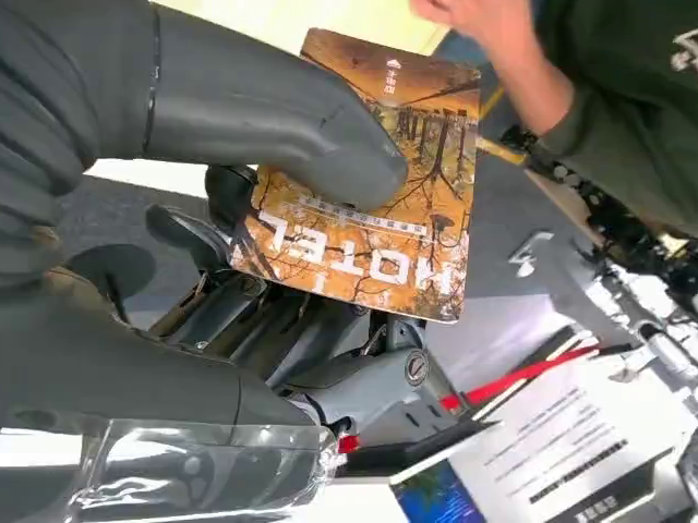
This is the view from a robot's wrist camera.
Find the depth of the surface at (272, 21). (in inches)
Estimated at 16.3 in.
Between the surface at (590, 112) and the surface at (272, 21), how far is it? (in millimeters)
Straight line: 428 mm.
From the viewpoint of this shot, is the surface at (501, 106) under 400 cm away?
Yes.
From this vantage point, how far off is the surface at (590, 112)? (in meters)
Its depth is about 0.598 m.
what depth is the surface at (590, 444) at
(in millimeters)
Around 5541 mm.
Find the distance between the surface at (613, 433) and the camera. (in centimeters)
Estimated at 542.6 cm.
